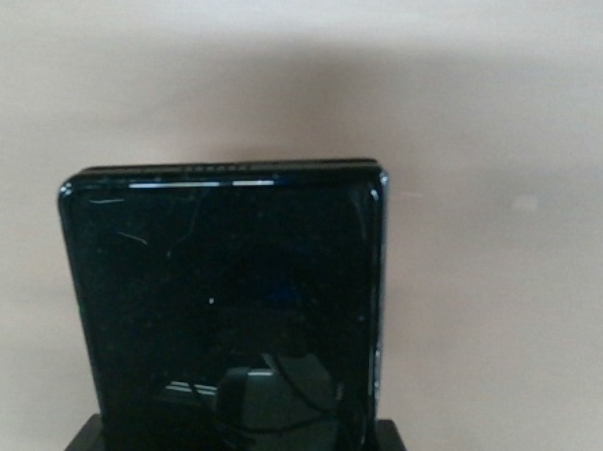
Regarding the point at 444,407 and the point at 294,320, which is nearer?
the point at 294,320

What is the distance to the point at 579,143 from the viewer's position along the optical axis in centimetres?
19.0

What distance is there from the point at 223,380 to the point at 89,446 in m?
0.042

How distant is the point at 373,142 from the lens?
0.193 m

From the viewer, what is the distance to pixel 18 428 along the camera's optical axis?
0.822 feet

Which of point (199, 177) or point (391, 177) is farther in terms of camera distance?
point (391, 177)

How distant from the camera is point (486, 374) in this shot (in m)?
0.225

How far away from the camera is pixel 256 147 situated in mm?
196

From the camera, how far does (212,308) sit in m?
0.117

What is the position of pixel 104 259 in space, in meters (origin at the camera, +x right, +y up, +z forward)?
(-0.044, -0.008, 0.114)

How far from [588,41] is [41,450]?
29.7 centimetres

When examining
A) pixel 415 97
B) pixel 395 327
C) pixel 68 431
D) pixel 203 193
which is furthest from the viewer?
pixel 68 431

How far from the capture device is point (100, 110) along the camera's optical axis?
0.635ft

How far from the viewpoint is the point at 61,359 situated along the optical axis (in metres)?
0.234

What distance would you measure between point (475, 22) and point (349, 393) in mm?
129

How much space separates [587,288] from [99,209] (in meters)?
0.187

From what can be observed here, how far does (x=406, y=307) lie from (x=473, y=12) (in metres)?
0.112

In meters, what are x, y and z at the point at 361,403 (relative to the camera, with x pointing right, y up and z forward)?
(0.014, -0.043, 0.124)

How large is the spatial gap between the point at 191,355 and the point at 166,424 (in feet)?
0.072

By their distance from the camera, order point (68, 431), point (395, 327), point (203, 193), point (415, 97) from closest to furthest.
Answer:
point (203, 193)
point (415, 97)
point (395, 327)
point (68, 431)

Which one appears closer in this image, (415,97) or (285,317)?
(285,317)

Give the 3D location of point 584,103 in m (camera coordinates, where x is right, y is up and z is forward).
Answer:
(0.098, 0.042, 0.185)

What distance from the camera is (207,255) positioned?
11.3 cm
